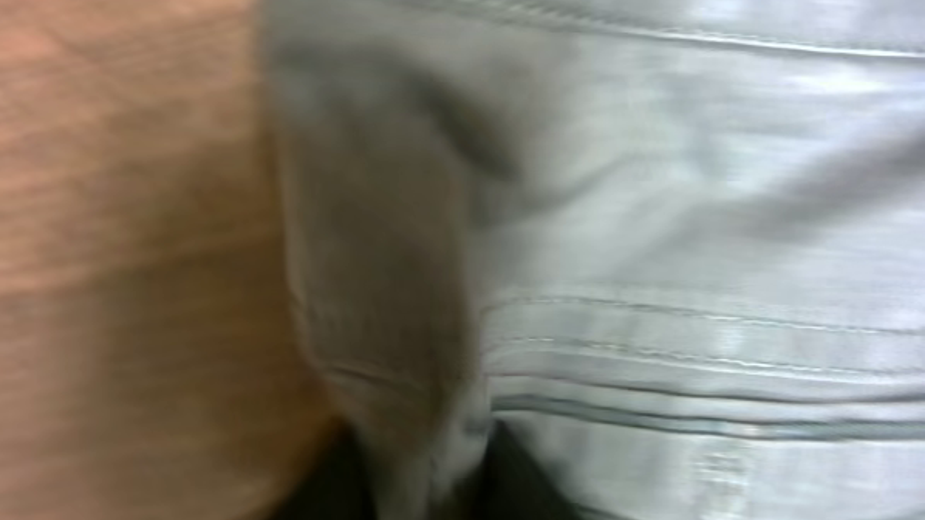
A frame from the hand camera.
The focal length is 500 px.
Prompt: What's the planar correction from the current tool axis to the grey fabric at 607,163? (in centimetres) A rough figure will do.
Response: Move 3 centimetres right and 5 centimetres up.

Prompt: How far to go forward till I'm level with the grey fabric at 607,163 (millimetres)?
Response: 16 millimetres along the approach axis.

